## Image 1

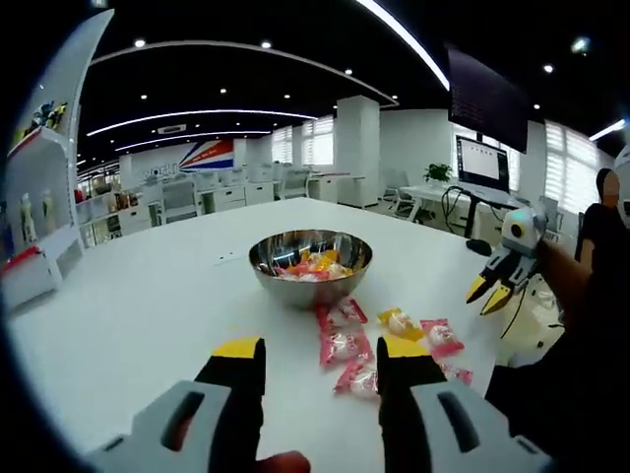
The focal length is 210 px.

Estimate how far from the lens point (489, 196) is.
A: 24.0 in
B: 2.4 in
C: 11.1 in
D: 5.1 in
A

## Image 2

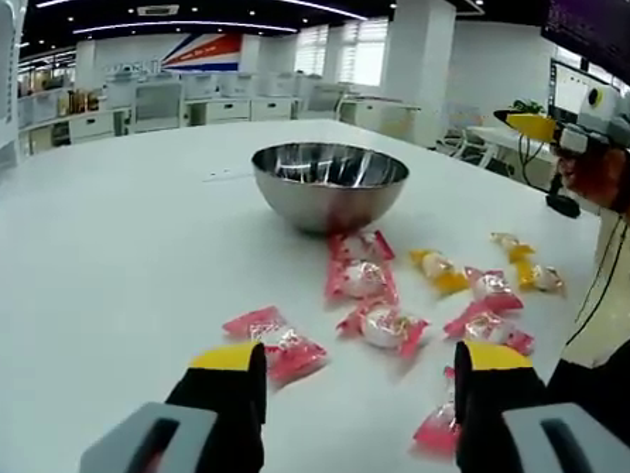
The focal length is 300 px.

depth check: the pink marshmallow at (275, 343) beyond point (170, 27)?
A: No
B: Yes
A

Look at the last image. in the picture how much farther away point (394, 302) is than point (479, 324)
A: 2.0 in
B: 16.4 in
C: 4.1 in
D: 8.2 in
A

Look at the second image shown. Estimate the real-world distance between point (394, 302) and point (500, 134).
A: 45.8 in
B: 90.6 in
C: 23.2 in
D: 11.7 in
B

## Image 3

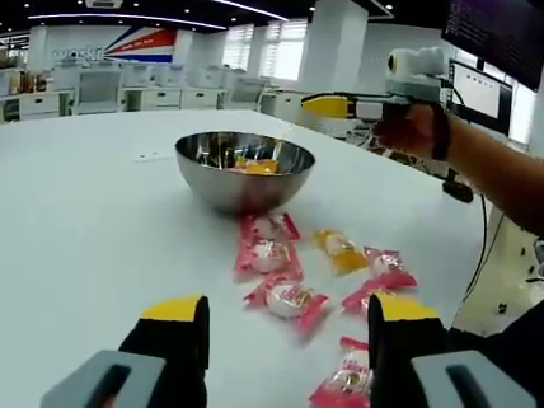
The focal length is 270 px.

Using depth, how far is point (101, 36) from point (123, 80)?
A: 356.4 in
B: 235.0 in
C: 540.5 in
B

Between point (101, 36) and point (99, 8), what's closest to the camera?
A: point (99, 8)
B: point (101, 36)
A

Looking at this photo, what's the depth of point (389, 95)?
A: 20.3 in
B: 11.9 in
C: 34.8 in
B

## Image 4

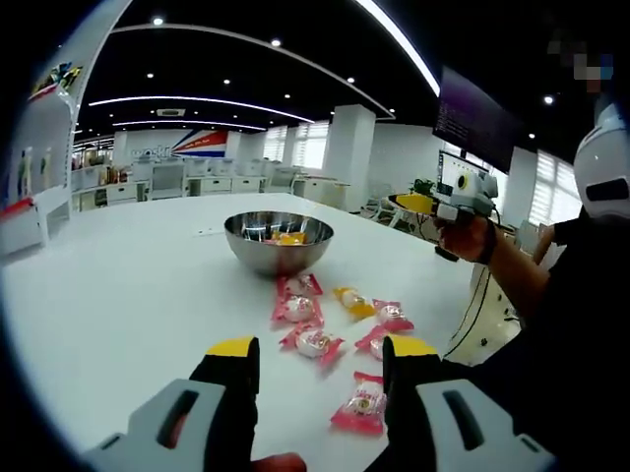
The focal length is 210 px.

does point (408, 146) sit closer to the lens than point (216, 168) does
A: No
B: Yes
A

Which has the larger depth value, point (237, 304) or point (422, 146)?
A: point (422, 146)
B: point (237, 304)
A

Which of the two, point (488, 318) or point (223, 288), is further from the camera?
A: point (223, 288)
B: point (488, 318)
B

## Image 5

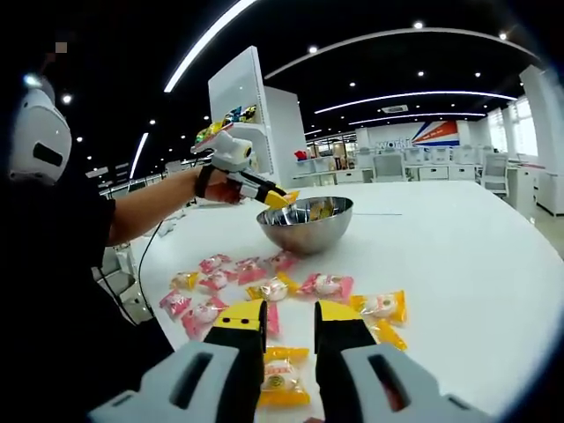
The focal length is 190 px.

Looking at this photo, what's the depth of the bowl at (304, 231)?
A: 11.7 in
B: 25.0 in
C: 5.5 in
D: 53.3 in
A

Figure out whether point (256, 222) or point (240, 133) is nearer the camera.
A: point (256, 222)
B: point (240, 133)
A

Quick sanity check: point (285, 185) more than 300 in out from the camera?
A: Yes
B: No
B

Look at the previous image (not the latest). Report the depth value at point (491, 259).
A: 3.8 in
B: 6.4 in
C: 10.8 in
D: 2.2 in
C

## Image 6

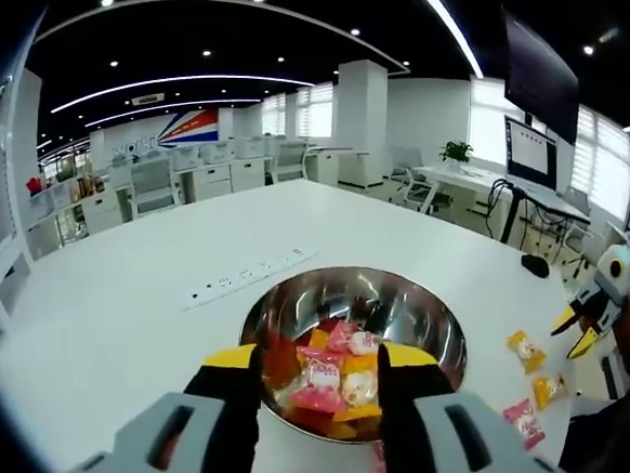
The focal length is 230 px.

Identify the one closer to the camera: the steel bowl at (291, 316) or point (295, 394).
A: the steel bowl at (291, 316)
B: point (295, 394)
B

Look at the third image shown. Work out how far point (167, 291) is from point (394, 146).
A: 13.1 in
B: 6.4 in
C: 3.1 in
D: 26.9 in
A

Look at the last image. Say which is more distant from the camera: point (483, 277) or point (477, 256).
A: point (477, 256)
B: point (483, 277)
A

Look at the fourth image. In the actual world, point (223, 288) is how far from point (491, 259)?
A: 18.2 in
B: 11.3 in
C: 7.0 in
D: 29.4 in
A

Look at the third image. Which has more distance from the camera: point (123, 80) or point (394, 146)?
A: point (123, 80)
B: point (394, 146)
A

